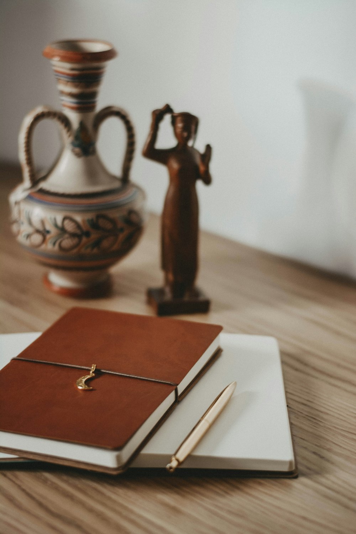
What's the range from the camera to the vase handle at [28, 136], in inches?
It's roughly 37.3 in from the lens.

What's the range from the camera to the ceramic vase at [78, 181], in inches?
It's roughly 37.4 in from the lens.

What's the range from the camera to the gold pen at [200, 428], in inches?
It's roughly 28.8 in from the lens.

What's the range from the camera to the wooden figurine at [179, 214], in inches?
It's roughly 36.5 in from the lens.

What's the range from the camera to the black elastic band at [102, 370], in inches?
It's roughly 30.4 in from the lens.

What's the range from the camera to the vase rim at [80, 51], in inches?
It's roughly 37.5 in from the lens.

